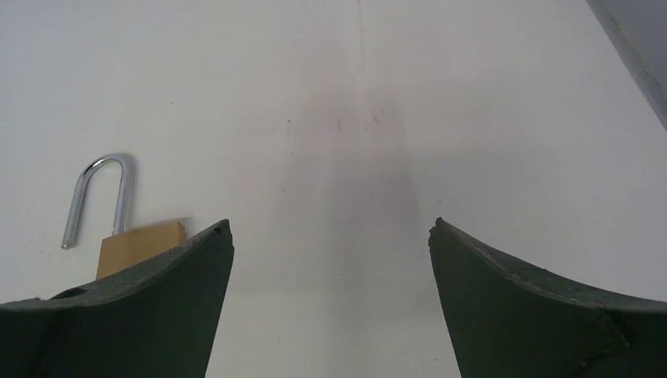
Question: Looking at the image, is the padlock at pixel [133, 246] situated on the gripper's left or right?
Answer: To grasp the padlock at pixel [133, 246], the jaws have to slide left.

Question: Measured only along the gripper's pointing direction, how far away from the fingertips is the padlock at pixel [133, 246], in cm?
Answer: The approach depth from the fingertips to the padlock at pixel [133, 246] is about 3.7 centimeters.

